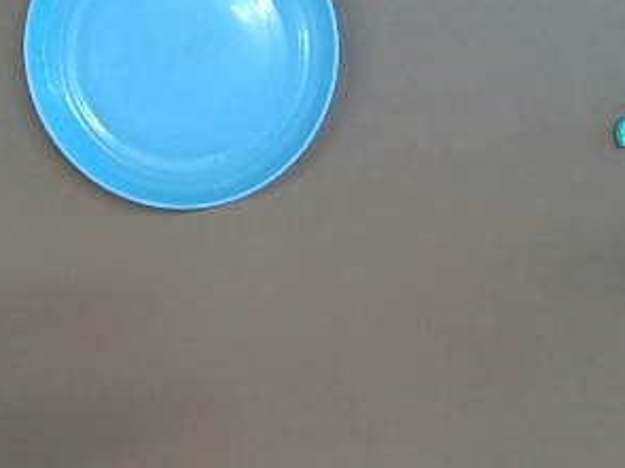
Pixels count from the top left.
What's the range from the camera to the surface at (x=450, y=337) in centimetres? Number only. 59.0
How far apart are the surface at (x=426, y=90) and the surface at (x=81, y=153) in real space, point to point in centimetres? Number only. 23.2
Give me the range from the camera to the surface at (x=420, y=384). Give it in centimetres. Number only. 59.4
The surface at (x=81, y=153) is how far from the camera in centimetres? Number only. 52.0
Let me know the depth of the surface at (x=348, y=447). Give it in centimetres. Number only. 59.6
